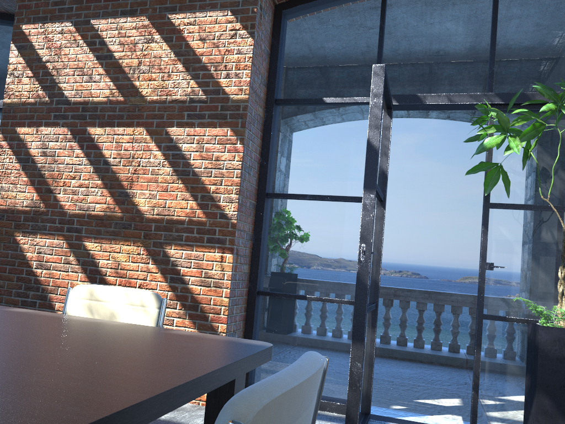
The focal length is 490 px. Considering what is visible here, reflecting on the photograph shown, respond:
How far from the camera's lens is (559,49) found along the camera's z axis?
12.0ft

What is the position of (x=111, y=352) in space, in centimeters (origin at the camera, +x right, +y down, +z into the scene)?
(-48, 34, 137)

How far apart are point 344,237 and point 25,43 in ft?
11.2

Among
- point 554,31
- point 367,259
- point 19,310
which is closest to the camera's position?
point 19,310

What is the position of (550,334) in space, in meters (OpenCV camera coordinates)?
(1.57, 0.60, 2.87)

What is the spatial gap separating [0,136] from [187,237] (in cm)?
216

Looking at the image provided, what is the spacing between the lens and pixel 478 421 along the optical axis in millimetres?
3579

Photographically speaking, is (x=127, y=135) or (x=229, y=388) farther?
(x=127, y=135)

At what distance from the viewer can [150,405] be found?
3.18 ft

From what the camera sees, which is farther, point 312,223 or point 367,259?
point 312,223

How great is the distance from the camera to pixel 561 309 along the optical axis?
277 cm

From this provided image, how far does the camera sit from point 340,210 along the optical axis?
402 centimetres

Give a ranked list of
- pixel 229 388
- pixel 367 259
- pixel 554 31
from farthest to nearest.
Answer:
1. pixel 554 31
2. pixel 367 259
3. pixel 229 388

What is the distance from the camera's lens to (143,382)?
3.55 ft

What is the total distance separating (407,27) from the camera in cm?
400

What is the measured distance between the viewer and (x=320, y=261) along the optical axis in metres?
4.02

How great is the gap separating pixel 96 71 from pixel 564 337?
4.08 metres

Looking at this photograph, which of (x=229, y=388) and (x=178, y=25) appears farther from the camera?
(x=178, y=25)

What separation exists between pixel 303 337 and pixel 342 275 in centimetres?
60

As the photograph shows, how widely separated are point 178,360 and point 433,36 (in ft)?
11.7

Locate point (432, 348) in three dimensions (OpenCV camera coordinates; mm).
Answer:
(2107, 1646, 6877)

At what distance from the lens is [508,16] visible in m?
3.79

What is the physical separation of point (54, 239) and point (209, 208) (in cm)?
147
